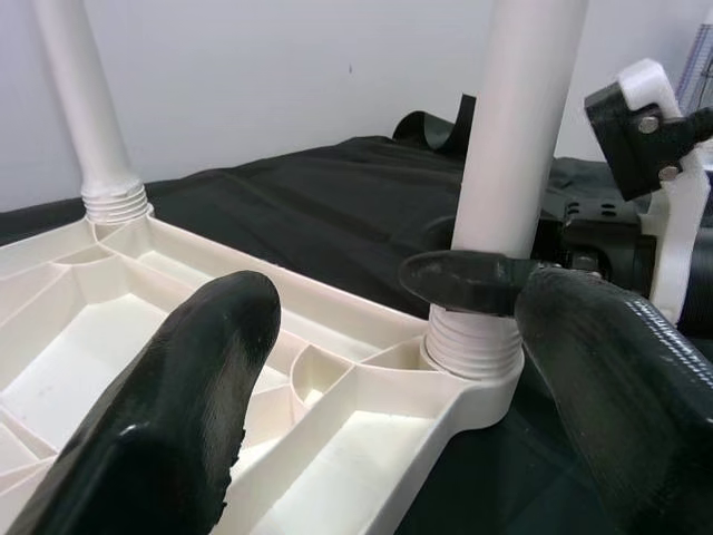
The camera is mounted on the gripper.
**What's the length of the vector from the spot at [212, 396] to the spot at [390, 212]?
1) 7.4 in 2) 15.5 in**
2) 15.5 in

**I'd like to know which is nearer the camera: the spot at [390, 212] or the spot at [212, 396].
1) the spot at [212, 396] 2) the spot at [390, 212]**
1) the spot at [212, 396]

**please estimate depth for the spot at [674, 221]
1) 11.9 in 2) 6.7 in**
2) 6.7 in

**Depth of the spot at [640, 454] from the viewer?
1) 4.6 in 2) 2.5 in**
2) 2.5 in

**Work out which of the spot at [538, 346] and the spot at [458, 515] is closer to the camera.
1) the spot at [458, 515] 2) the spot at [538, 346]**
2) the spot at [538, 346]

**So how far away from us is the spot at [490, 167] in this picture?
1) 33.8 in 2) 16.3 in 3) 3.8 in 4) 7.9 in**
4) 7.9 in

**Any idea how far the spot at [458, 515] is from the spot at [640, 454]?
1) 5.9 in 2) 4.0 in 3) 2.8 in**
1) 5.9 in

